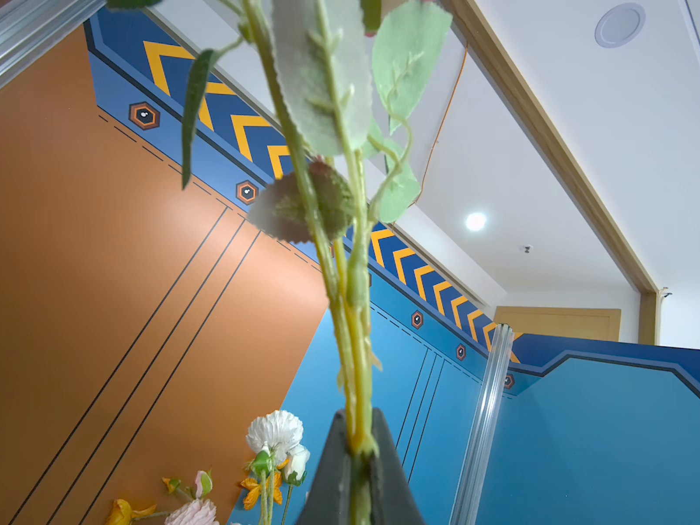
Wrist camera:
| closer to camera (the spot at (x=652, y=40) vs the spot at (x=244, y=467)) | The spot at (x=244, y=467) |
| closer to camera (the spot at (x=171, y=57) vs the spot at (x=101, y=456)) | The spot at (x=101, y=456) |
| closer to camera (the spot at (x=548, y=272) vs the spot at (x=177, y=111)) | The spot at (x=177, y=111) |
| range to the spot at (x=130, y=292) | 485 mm |
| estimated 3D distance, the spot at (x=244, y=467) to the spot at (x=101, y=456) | 216 mm |
